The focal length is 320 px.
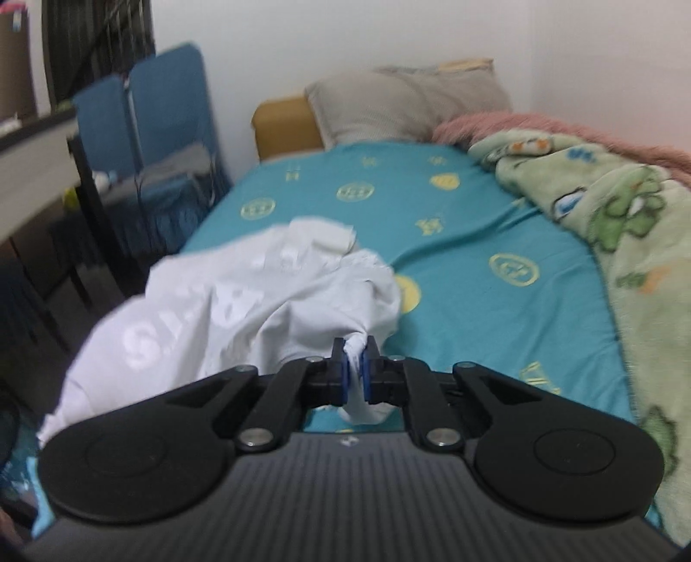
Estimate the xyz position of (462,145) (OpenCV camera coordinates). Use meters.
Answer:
(0.322, -0.353, 0.845)

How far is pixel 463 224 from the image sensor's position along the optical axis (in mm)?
507

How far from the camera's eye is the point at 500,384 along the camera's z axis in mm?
78

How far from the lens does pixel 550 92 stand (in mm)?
908

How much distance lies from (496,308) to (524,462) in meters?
0.337

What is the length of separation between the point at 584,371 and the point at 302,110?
1.073 m

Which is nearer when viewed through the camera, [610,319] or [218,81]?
[610,319]

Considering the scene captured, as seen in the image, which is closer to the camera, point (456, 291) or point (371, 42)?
point (456, 291)

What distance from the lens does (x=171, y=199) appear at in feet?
2.909

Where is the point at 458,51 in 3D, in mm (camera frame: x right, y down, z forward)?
(411, -824, 971)

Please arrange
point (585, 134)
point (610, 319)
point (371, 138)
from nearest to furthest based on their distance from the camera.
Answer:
1. point (610, 319)
2. point (585, 134)
3. point (371, 138)

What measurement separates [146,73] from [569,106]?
5.384ft

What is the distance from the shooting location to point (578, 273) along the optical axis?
375 millimetres

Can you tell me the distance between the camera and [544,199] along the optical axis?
19.83 inches

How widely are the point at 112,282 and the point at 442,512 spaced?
1646 mm

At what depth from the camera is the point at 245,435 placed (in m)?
0.057

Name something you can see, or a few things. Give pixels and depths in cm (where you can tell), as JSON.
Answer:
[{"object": "blue covered chair", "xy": [169, 143], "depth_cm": 112.3}, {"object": "grey pillow", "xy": [402, 104], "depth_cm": 90.3}, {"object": "teal bedsheet", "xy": [475, 242], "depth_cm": 47.4}, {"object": "white garment", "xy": [225, 303]}]

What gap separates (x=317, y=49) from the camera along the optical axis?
3.235ft
